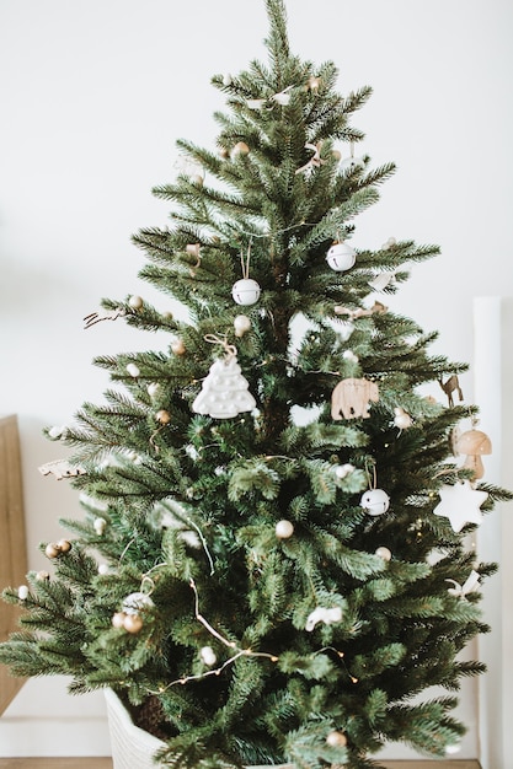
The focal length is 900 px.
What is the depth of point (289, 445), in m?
1.220
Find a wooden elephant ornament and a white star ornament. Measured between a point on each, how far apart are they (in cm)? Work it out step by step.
Wooden elephant ornament: pixel (353, 398), depth ≈ 115.2 cm
White star ornament: pixel (460, 505), depth ≈ 125.9 cm
Offset in the image plane ≈ 22.0 cm
Depth offset = 125.9 - 115.2 = 10.7 cm
Distance = √(offset in the image plane² + depth offset²) = √(22.0² + 10.7²) = 24.5 cm
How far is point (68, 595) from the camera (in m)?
1.396
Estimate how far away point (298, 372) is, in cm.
129.8
